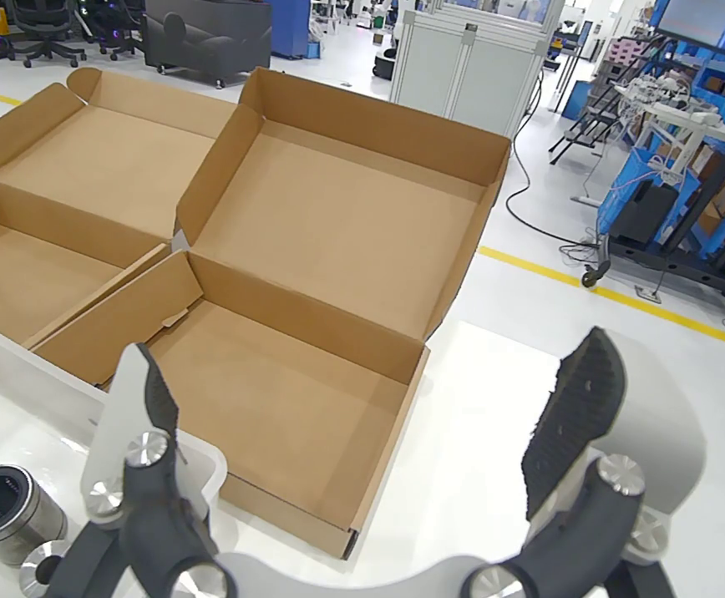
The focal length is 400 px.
(1) What's the distance from my viewpoint to pixel 45,347? Give it in m.
Solution: Its depth is about 0.351 m.
(2) Estimate the camera's range to pixel 258,126. Give it in m.
Solution: Its depth is about 0.513 m.
(3) the depth at pixel 137,533? Give it in m.
Solution: Approximately 0.068 m.
(4) For this image, determine the depth of pixel 308,266. Give it in m.
Solution: About 0.459 m from the camera.
(5) Work out how far pixel 291,476 is from the camera's viewpoint. Give it in m.
Solution: Approximately 0.359 m.
(6) How far into the scene is pixel 626,265, counting from the camera? Give it in m.
Solution: I'd say 2.036 m.
(7) Camera-to-pixel 361,120 range? Give it in m.
Solution: I'd estimate 0.474 m.
